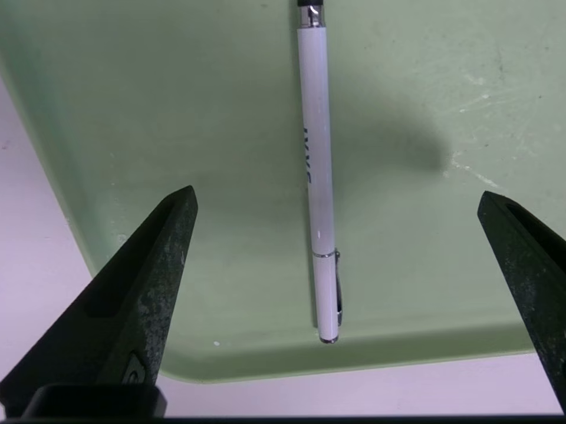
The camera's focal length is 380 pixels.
distance camera the spot at pixel (x=181, y=53)
Use cm.

It's about 12.8cm away.

Compare the spot at pixel (x=336, y=378) with the spot at pixel (x=359, y=25): which one is closer to the camera?

The spot at pixel (x=359, y=25) is closer to the camera.

What's the distance to the white-and-silver pen at (x=319, y=176) from the camera position? Use cm.

Roughly 14.1cm.

Guess how far the tray at (x=107, y=148) is from the lens. Use cm.

It's about 14.3cm away.

Give the depth of the spot at pixel (x=350, y=242) relative to the camera. Use cm.

About 15.6cm from the camera.

how far away is the spot at pixel (x=133, y=181) from the camera in this shot
Use cm.

Depth: 14.8cm.

how far away is the spot at pixel (x=302, y=169) from the camera in this shot
Use cm.

Roughly 14.4cm.

What's the camera depth reading for the spot at pixel (x=541, y=169)? Use cm.

Roughly 13.9cm from the viewpoint.

